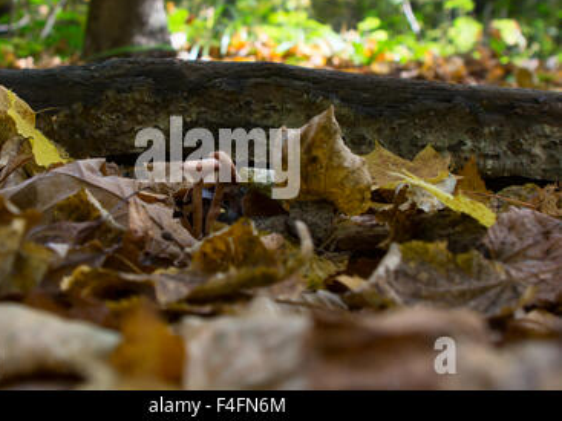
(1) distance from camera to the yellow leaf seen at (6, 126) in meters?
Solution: 0.487 m
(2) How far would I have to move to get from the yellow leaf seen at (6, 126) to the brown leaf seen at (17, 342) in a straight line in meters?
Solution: 0.231 m
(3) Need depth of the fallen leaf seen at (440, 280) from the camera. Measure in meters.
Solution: 0.344 m
